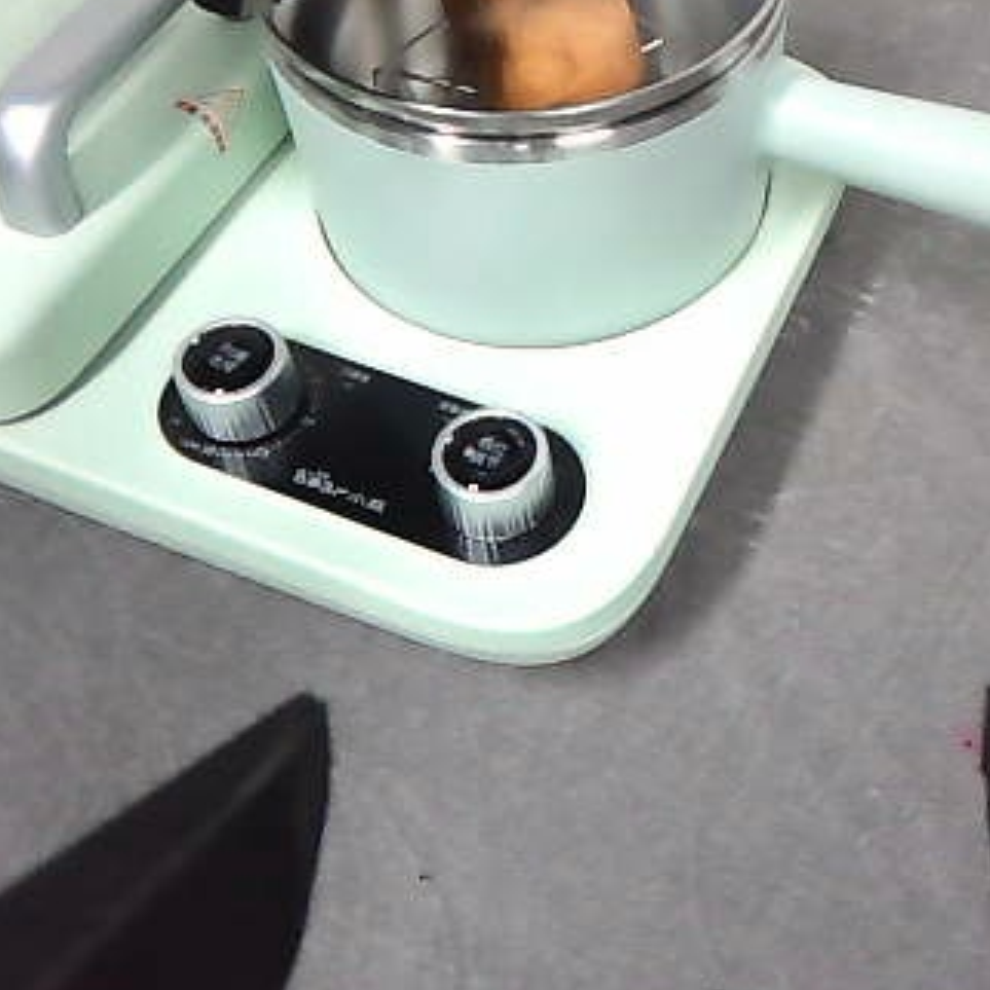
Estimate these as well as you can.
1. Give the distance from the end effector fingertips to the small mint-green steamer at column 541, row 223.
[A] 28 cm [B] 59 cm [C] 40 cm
[A] 28 cm
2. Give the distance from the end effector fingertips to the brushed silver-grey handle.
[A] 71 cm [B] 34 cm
[B] 34 cm
